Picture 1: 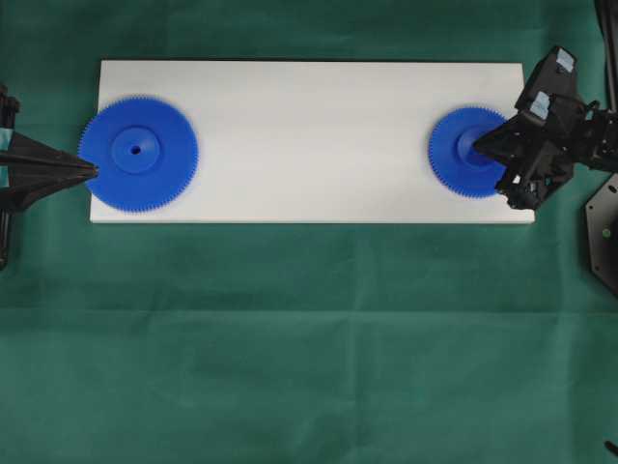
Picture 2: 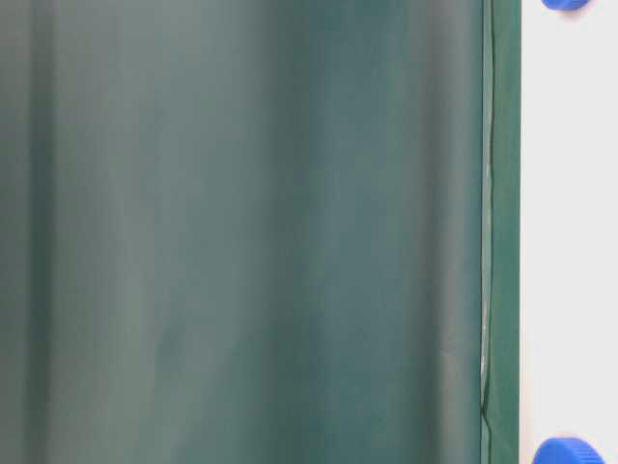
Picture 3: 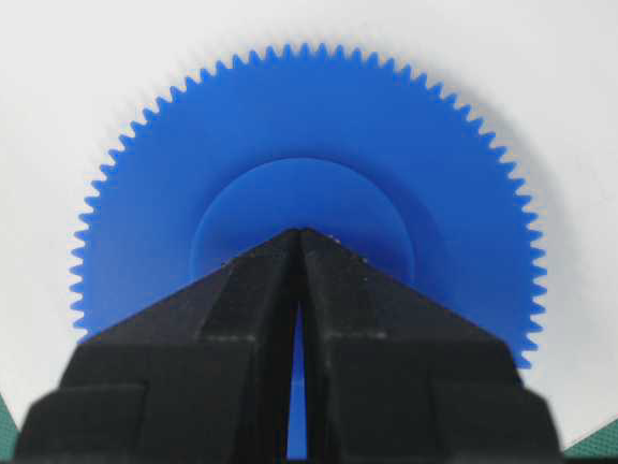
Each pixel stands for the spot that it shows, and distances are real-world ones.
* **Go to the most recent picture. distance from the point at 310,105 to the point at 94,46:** 7 cm
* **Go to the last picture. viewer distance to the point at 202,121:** 18 cm
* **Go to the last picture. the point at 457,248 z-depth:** 18 cm
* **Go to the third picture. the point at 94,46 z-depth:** 20 cm
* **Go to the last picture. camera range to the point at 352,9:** 19 cm
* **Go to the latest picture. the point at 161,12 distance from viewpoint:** 20 cm
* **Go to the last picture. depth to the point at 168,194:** 18 cm
